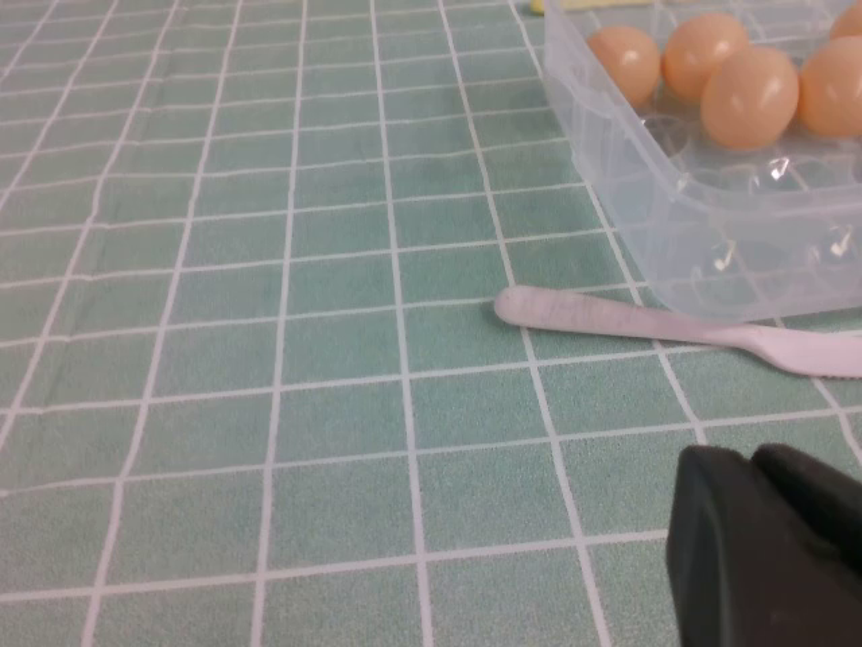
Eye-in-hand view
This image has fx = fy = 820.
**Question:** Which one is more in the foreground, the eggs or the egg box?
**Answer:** The egg box

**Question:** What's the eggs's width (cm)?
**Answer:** About 4.4 cm

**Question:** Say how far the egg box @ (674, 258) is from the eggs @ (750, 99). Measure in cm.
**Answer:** About 12.9 cm

